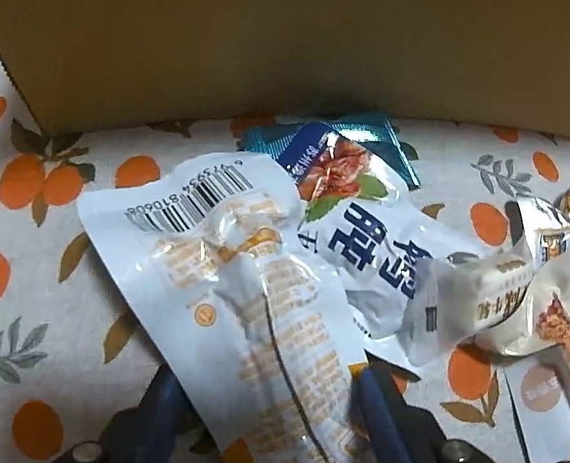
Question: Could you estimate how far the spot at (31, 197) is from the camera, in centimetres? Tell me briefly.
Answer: It's about 14.2 cm away.

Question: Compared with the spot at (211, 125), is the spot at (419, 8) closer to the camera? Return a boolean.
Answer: True

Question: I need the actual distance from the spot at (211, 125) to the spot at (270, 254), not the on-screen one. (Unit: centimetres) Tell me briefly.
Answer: Approximately 7.6 cm.

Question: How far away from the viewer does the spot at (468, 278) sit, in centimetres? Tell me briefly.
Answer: 12.1 cm.

